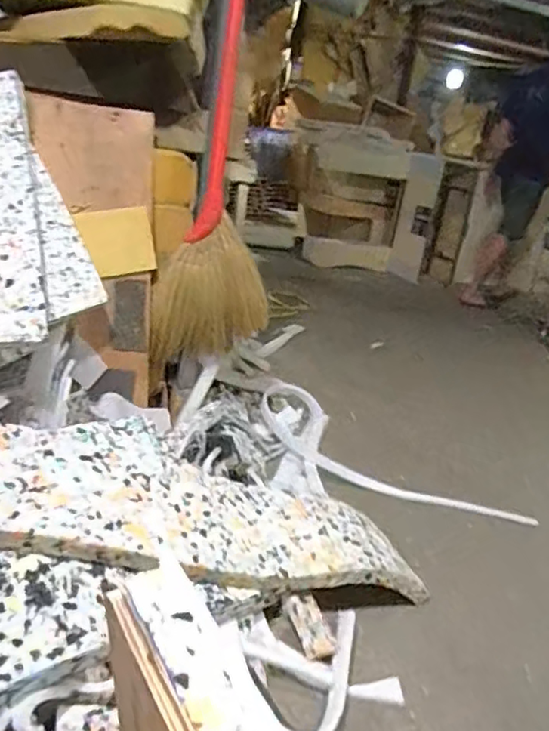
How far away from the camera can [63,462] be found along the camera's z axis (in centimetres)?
91.8

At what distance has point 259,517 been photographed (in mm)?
1114

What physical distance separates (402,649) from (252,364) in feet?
4.485

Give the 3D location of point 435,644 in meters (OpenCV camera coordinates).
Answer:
(0.284, 0.494, 1.112)

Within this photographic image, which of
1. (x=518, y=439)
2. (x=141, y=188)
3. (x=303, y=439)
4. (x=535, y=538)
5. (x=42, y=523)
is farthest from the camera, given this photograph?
(x=518, y=439)

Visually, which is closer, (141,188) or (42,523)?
(42,523)

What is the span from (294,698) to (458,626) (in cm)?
41.6

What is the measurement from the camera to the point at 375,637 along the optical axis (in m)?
1.080

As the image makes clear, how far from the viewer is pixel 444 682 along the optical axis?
3.398ft

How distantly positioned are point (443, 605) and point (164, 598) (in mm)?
964

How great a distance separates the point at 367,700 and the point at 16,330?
82.7 cm

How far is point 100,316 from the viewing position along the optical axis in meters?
1.317

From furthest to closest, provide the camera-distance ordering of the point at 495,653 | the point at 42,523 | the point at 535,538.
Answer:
1. the point at 535,538
2. the point at 495,653
3. the point at 42,523

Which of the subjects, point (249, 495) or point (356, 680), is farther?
point (249, 495)

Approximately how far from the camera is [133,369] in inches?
52.32

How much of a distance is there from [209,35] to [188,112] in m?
0.311

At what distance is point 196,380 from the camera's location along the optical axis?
147.8 cm

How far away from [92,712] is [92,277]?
2.545 ft

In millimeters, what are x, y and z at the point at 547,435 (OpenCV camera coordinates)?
(861, 216, 1947)

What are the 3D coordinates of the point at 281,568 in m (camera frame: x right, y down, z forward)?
(0.009, 0.342, 1.033)

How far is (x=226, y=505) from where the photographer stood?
1.090 metres

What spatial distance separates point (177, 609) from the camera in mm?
410

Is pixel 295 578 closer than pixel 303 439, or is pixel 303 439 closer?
pixel 295 578
